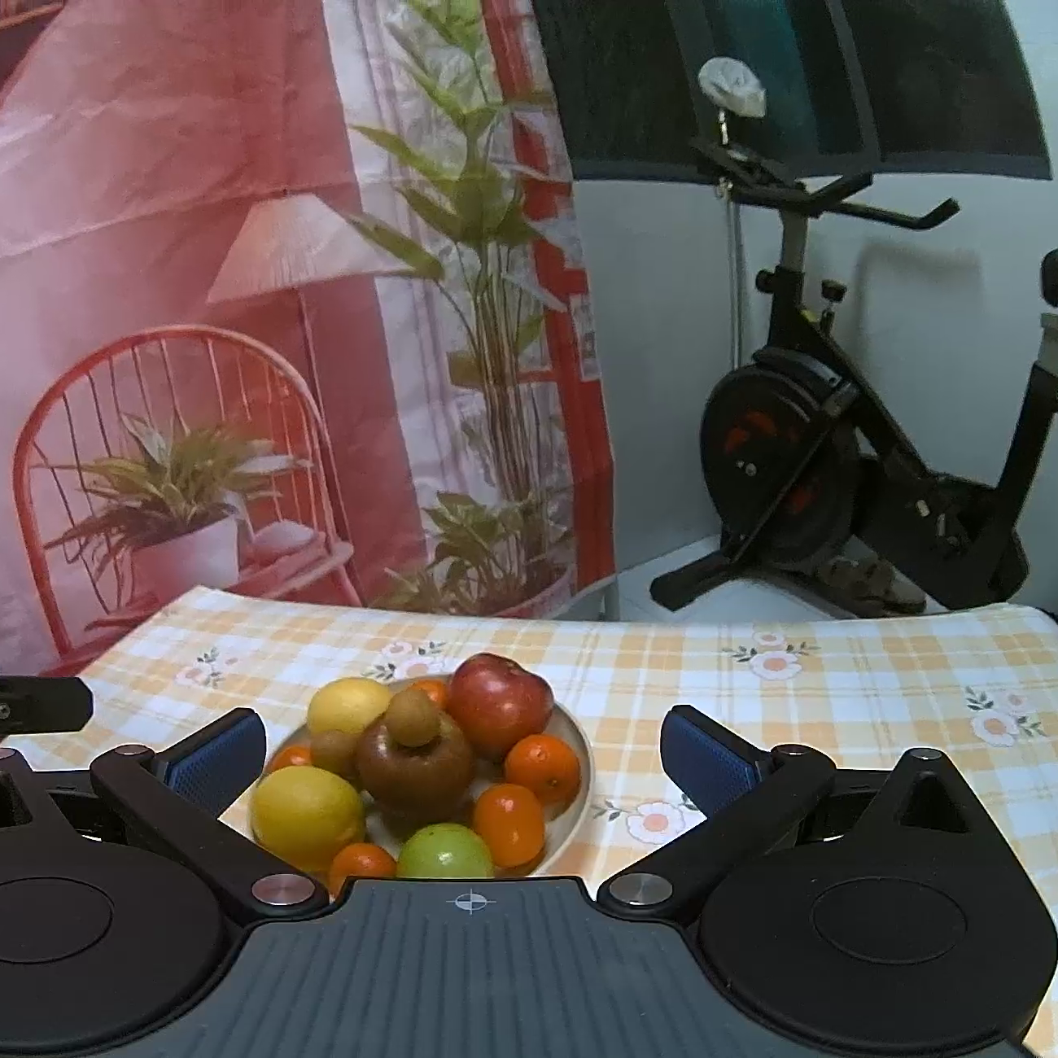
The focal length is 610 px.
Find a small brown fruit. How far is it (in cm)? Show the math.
Position in the image: (412, 714)
Edges: (393, 697), (430, 742)
Span in pixels = sqrt((430 - 393)^2 + (742 - 697)^2) = 58 px
True span ≈ 2.9 cm
Depth = focal length * true span / span in pixels = 610 * 2.9 / 58 = 30.5 cm
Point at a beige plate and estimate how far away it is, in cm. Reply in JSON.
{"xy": [380, 824], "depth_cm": 31.9}
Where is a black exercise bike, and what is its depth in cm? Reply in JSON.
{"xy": [792, 479], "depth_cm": 114.8}
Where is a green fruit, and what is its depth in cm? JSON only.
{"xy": [443, 850], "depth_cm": 25.0}
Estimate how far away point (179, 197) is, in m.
0.559
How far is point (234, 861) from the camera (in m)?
0.061
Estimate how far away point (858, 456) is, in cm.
100.8
